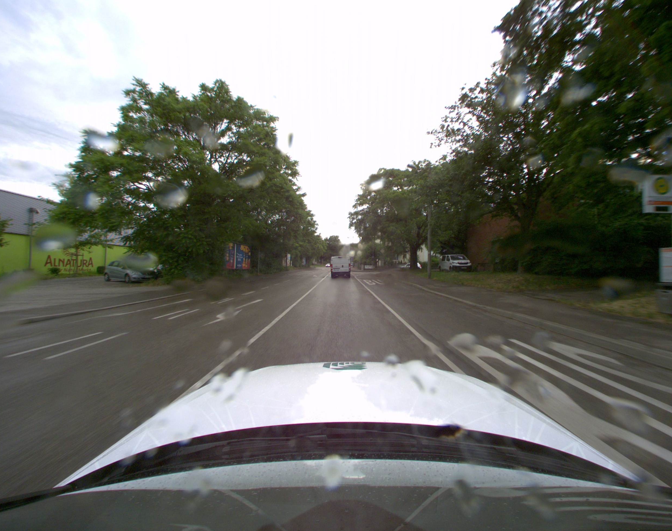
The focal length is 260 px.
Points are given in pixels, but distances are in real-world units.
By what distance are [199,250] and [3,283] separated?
11.8 metres

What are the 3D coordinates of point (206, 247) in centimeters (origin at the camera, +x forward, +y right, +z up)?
(1751, -859, 119)

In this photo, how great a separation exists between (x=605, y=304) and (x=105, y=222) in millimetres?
21745

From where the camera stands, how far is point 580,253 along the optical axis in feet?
44.1

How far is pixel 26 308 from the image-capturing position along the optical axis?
28.7ft

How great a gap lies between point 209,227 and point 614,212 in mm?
21483

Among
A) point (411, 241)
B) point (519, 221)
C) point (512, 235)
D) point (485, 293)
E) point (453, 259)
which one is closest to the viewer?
point (485, 293)

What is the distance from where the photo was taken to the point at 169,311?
8.63m

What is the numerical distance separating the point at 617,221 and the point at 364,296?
13077 mm

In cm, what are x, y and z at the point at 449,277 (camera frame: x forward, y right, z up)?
(1936, 843, -90)

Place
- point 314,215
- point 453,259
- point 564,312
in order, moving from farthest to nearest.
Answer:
point 314,215 → point 453,259 → point 564,312

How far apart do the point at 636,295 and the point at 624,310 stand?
5.87 ft

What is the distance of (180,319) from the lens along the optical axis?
7.45 meters

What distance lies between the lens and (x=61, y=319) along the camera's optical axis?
7.68m

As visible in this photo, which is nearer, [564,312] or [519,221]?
[564,312]

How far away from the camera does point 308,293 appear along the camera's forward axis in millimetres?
13418

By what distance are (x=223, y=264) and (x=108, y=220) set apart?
24.6 feet

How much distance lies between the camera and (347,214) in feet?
118

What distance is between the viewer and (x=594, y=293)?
9.93 metres

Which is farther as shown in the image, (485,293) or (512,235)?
(512,235)

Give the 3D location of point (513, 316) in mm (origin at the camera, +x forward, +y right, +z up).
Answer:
(7007, 4775, -1346)

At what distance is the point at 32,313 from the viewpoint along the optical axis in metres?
8.04

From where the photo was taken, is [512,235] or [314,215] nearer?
[512,235]
